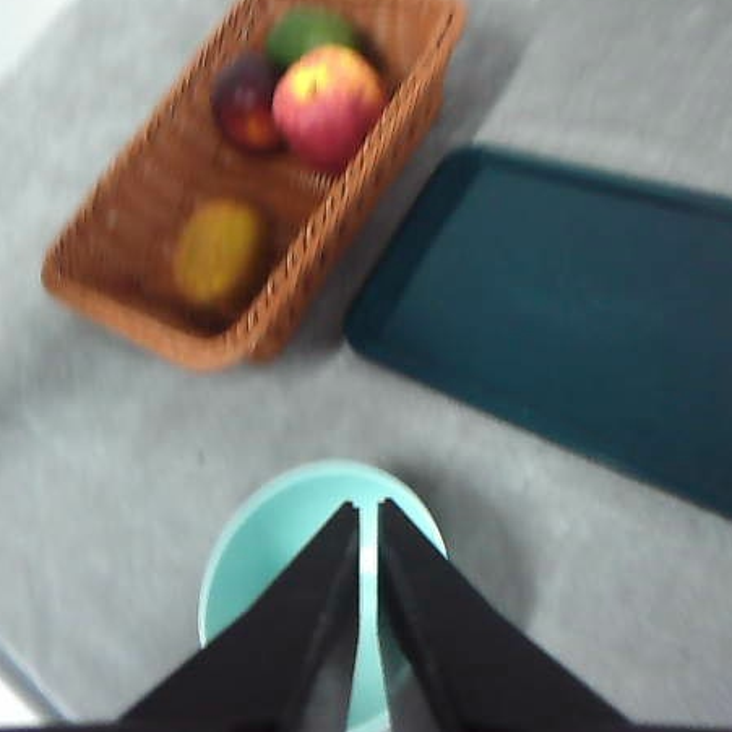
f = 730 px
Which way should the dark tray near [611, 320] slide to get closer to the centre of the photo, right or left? Left.
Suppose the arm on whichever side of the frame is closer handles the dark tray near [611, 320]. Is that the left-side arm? No.
